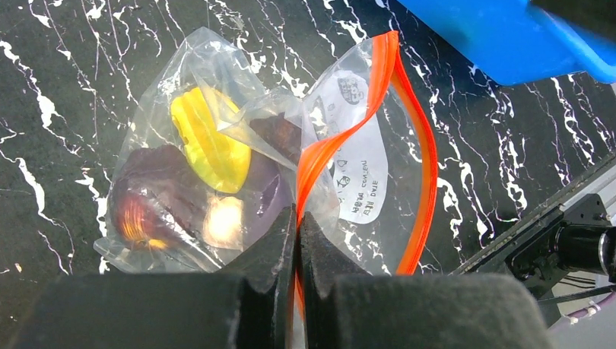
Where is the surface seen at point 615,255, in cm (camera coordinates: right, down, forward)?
(34.9, 9.2, 37.5)

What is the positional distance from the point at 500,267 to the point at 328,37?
1.181ft

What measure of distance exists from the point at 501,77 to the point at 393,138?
177 mm

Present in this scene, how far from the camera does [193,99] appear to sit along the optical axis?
287mm

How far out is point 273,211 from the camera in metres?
0.278

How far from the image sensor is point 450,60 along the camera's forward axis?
16.75 inches

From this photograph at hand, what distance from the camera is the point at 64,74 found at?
28.2 centimetres

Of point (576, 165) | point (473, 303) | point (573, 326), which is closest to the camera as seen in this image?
point (473, 303)

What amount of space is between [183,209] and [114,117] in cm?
11.0

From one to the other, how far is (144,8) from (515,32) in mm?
375

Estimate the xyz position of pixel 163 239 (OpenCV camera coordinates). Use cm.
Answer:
(-12.1, 5.5, 27.0)

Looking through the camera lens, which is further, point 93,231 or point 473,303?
point 93,231

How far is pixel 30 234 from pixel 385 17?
1.393 ft

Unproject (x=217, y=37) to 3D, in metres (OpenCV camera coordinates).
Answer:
(-0.090, -0.137, 0.327)

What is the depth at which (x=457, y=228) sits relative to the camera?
40.7 cm

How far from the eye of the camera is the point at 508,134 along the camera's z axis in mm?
447

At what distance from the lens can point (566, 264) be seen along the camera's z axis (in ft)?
1.431

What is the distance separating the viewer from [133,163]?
0.286 metres

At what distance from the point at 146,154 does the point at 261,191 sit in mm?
110

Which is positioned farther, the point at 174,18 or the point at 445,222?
the point at 445,222

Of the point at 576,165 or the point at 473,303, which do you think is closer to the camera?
the point at 473,303

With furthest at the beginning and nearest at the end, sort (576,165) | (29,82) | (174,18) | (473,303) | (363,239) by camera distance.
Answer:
1. (576,165)
2. (363,239)
3. (174,18)
4. (29,82)
5. (473,303)

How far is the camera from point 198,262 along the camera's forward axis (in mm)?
277
